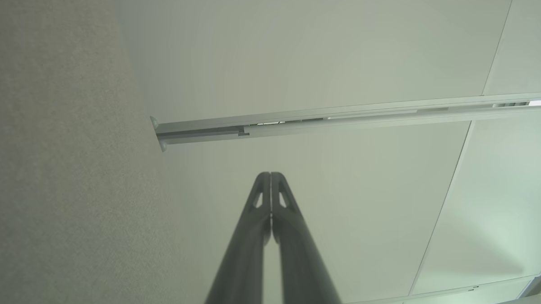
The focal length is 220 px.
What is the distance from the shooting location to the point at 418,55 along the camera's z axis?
544mm

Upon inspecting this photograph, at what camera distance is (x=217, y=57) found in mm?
553

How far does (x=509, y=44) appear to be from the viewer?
1.707 ft

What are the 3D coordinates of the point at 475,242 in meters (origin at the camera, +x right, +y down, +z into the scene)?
(0.880, 0.392, 0.916)

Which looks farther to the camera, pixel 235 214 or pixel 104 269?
pixel 235 214

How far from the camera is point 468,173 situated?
74.4cm

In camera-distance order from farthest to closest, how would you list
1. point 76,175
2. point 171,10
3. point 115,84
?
point 171,10, point 115,84, point 76,175

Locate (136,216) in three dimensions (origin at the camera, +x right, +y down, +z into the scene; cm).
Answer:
(-16.1, 7.8, 26.8)

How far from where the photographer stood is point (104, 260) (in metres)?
0.208

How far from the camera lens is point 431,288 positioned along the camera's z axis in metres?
1.068

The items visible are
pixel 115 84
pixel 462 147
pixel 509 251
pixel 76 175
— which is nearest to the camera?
pixel 76 175

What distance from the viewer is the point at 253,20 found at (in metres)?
0.515

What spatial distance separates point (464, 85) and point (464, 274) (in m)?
0.979

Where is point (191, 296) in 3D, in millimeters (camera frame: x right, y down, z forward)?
(-158, 289, 444)

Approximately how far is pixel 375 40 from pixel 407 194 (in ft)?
1.782

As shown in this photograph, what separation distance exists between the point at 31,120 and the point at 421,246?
46.45 inches

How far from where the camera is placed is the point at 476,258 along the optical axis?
96.9 cm

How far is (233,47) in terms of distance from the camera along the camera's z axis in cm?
54.3

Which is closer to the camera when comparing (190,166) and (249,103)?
(249,103)

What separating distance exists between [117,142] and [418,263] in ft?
3.943

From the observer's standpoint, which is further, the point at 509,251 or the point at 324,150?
the point at 509,251

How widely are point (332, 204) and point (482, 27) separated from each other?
2.126ft

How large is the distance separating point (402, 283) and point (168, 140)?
1.181m
